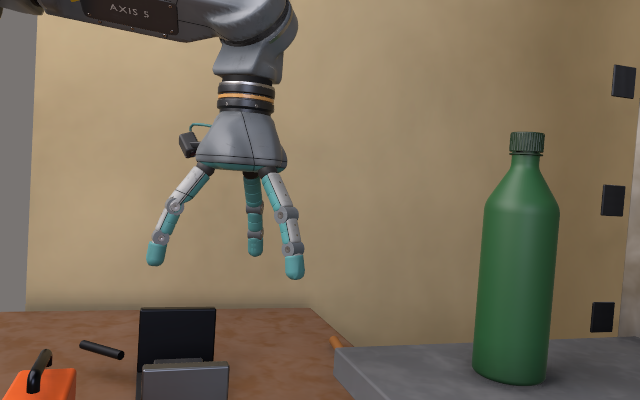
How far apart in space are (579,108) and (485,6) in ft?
1.18

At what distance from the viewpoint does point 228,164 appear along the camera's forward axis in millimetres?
526

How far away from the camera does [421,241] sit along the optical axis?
1239 mm

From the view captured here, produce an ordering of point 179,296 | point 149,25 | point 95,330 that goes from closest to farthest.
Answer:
point 149,25, point 95,330, point 179,296

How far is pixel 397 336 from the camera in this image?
4.055ft

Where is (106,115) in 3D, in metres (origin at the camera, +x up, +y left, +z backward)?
(0.159, 0.402, -1.017)

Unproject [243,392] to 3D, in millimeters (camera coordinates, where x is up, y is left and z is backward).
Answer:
(-244, 97, -685)

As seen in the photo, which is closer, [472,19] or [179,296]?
[179,296]

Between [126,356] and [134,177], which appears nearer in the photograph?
[126,356]

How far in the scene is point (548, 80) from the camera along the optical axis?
4.325 ft

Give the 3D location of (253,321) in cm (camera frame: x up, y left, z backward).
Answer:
(-22.8, 12.5, -101.1)

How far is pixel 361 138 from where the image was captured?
117.8 cm

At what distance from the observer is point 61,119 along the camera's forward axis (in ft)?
3.26

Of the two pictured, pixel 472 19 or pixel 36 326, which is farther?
pixel 472 19

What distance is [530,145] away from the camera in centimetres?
55.5

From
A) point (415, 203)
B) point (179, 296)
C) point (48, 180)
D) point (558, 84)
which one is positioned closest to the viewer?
point (48, 180)

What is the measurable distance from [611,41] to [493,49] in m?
0.35

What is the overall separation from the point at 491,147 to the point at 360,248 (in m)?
0.40

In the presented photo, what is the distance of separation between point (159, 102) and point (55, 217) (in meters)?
0.29

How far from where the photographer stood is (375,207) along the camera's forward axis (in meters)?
1.20

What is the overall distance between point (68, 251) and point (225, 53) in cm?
64.1

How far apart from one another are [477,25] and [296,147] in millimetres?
519

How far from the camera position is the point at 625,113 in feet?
4.59
